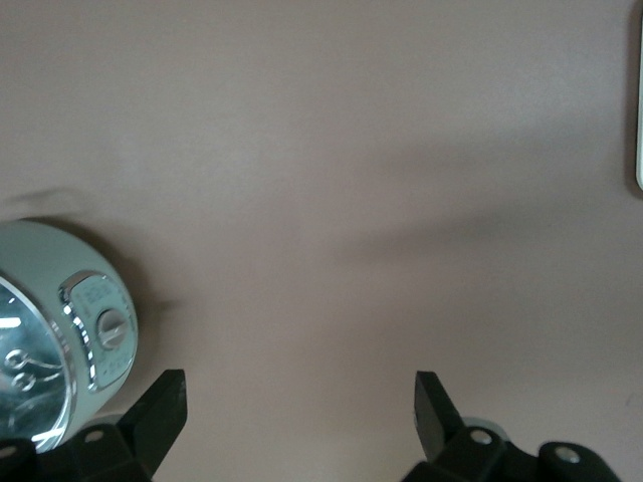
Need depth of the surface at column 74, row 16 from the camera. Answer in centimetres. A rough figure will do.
about 41cm

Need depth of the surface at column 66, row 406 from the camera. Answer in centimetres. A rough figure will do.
about 36cm

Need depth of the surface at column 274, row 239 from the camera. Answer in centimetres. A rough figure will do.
about 46cm

